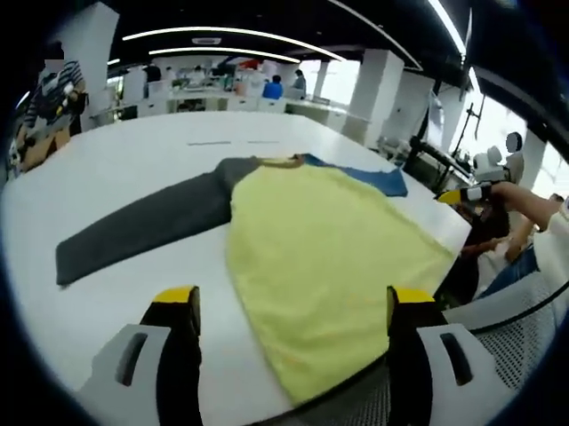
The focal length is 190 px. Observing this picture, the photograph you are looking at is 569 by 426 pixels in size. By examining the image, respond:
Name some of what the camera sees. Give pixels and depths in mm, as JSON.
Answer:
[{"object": "garment", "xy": [330, 240], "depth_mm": 258}, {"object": "broad white table", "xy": [133, 169], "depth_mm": 302}]

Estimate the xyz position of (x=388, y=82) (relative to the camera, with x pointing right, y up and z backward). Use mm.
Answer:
(2229, 2935, -3212)

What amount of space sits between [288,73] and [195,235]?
6825 millimetres

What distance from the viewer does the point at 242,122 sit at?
0.73 meters

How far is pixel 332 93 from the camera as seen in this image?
15.599ft

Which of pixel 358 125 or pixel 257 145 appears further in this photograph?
pixel 358 125

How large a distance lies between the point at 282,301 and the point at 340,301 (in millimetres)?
63

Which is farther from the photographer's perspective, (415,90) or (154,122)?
(415,90)

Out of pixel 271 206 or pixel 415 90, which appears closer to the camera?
pixel 271 206

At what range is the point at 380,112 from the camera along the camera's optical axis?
3598 millimetres

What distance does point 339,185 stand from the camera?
396 millimetres

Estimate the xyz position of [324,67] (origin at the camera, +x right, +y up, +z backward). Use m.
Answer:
(1.041, 4.532, -4.763)

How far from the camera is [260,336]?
5.37 inches

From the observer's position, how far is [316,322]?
15.7cm

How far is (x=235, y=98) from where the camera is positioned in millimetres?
2005

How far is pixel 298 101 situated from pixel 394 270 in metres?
3.37

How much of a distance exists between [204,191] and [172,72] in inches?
256.70

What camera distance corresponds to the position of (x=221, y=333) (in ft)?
0.43
